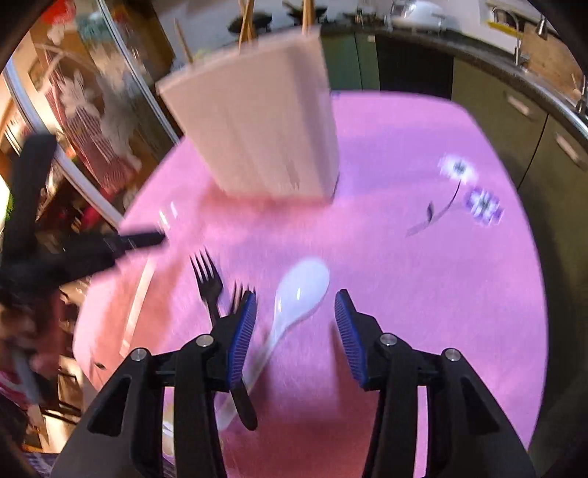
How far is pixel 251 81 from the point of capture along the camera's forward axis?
4.82 inches

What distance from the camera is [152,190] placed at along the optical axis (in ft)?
1.10

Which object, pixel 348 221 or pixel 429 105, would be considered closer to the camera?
pixel 348 221

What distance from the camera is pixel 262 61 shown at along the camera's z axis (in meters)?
0.11

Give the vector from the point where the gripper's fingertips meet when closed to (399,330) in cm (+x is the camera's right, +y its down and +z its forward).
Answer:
(7.5, 2.6, 1.0)

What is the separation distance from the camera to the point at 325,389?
13.0 centimetres

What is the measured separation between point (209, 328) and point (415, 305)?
167 millimetres

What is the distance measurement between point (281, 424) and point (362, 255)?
146 mm

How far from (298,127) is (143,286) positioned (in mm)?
236

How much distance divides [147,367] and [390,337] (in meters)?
0.09

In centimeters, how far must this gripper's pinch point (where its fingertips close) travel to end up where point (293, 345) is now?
4.5

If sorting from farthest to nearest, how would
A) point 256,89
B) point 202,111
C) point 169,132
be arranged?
1. point 169,132
2. point 202,111
3. point 256,89

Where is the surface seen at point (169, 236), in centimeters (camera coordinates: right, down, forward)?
(-15.2, -0.8, 25.2)

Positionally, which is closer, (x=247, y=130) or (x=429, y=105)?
(x=247, y=130)

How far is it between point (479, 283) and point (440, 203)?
0.285 ft

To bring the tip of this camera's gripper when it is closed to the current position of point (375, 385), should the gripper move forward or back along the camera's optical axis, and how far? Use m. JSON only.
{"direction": "back", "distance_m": 0.066}

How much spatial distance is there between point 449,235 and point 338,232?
10.3 cm

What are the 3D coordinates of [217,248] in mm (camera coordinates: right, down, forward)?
(-76, 5, 221)

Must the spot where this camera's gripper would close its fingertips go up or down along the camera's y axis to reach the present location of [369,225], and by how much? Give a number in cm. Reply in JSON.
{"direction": "up", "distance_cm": 5.2}

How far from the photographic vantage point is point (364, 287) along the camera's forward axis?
0.538ft

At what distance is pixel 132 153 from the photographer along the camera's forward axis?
30.62 inches

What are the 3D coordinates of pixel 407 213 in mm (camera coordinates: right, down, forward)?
(106, -27, 189)

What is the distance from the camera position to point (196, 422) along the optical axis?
42 mm

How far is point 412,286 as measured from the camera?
0.15m

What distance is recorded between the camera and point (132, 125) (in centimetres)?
77.9

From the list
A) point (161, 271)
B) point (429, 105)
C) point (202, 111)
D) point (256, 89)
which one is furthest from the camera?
point (429, 105)

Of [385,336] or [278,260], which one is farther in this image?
[278,260]
